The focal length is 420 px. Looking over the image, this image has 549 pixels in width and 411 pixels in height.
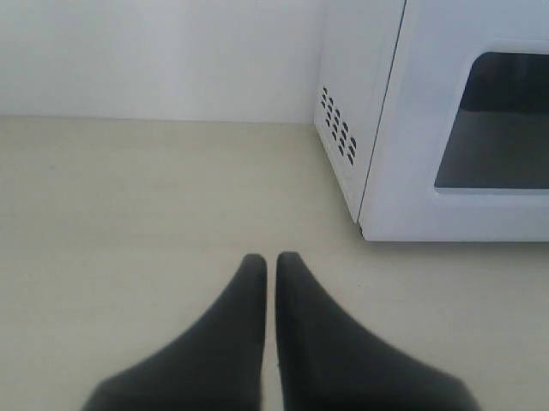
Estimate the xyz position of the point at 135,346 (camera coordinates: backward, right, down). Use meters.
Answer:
(-0.296, -0.095, 0.111)

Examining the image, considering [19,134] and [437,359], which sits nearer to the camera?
[437,359]

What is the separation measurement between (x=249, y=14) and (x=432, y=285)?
1.312 feet

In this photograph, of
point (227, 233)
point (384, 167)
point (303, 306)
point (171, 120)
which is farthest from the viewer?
point (171, 120)

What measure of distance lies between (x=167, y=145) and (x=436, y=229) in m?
0.35

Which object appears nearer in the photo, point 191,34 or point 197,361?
point 197,361

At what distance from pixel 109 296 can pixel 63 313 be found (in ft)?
0.11

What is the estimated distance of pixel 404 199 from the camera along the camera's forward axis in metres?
0.36

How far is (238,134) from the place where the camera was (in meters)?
0.60

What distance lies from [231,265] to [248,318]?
0.30 metres

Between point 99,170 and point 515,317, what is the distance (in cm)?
44.1

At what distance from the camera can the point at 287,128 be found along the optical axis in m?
0.64

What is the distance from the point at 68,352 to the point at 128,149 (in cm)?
30.2

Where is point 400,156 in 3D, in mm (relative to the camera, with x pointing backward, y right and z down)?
(-333, 100, -24)

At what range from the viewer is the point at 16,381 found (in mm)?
268

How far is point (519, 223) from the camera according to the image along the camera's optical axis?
39.6 centimetres

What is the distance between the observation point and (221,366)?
61mm

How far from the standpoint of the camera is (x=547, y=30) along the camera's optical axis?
299 mm

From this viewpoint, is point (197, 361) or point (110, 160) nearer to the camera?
point (197, 361)

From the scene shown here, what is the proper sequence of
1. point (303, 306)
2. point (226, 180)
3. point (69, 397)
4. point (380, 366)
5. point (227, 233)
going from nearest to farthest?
point (380, 366), point (303, 306), point (69, 397), point (227, 233), point (226, 180)

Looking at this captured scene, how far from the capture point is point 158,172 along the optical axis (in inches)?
19.60

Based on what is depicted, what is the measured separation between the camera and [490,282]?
1.240ft

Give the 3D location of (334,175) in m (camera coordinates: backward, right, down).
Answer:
(-0.523, 0.076, -0.013)
